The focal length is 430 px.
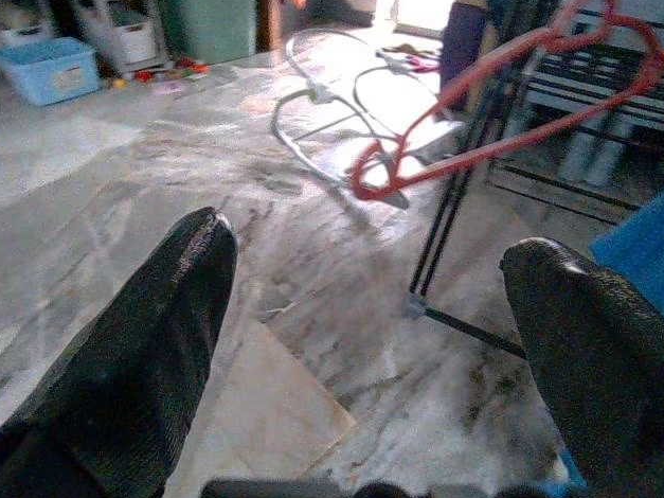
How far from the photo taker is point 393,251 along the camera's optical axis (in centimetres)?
121.8

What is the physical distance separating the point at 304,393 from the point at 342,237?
491 mm

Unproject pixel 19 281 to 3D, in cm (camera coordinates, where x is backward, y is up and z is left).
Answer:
(-104.9, -7.9, 76.4)

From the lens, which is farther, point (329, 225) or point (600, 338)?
point (329, 225)

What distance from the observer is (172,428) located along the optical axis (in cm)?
7.0

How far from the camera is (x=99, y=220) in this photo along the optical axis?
1224 mm

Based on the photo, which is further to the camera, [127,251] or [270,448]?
[127,251]

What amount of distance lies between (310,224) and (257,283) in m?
0.273

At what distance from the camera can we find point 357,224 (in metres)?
1.294

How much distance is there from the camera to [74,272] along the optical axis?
108.0 centimetres

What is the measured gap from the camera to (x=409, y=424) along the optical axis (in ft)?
2.846

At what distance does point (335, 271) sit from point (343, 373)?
29.9 cm

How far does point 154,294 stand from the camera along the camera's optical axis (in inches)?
2.65

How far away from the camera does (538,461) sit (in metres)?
0.833

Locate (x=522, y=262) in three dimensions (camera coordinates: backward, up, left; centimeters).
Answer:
(-9.6, -0.3, -4.3)

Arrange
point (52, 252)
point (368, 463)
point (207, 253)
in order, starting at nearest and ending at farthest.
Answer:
point (207, 253)
point (368, 463)
point (52, 252)

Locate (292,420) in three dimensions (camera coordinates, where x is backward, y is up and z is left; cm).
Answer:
(-85.7, -34.0, 7.8)

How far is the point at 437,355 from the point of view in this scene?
985 mm

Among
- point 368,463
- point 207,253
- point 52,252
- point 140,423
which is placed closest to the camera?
point 140,423

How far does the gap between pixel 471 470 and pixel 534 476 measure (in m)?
0.120

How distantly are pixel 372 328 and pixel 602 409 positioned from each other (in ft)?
3.187

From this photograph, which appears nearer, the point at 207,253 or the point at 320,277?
the point at 207,253

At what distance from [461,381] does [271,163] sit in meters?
0.946
